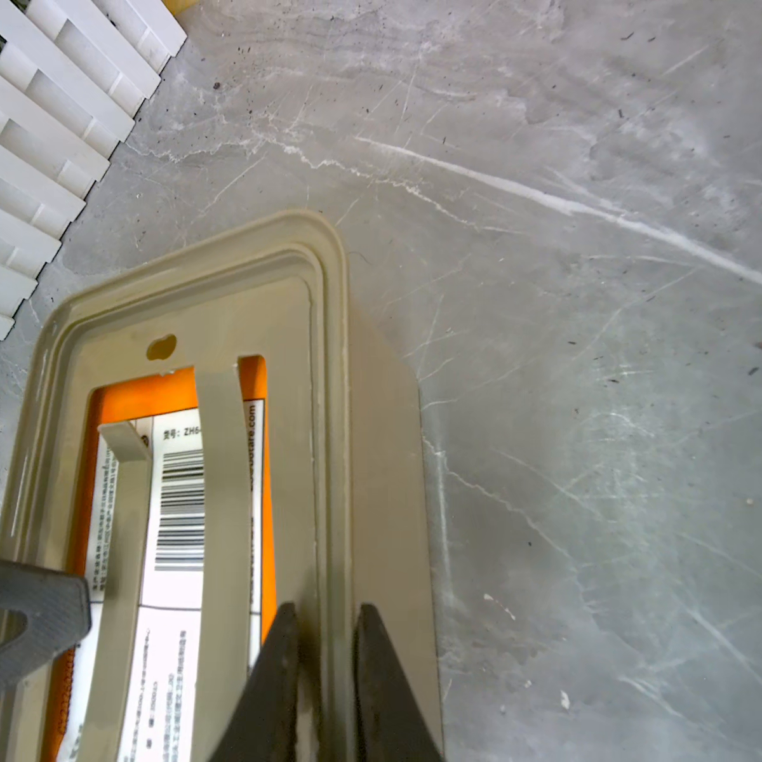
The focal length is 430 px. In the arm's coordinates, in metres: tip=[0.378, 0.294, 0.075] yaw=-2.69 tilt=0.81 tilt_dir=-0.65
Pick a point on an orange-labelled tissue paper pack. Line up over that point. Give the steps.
Orange-labelled tissue paper pack: at (183, 515)
Spot straight below the gripper: (321, 626)
Offset right in the picture: about -0.053 m
Offset up in the picture: about 0.020 m
Picture right, in the arm's axes = (cos(yaw), sin(yaw)) = (cos(-2.69), sin(-2.69)) = (-0.900, -0.436)
Picture up, in the arm's axes = (-sin(yaw), cos(yaw)) = (0.436, -0.900)
Move = offset right * picture right + offset up * picture up = -0.053 * (-0.900, -0.436) + 0.020 * (0.436, -0.900) = (0.056, 0.005) m
New position = tip + move = (0.378, 0.294) + (0.056, 0.005) = (0.434, 0.299) m
Length of the move = sqrt(0.056^2 + 0.005^2) = 0.056 m
Lined up to begin with (within 0.02 m)? 0.056 >= 0.02, so no
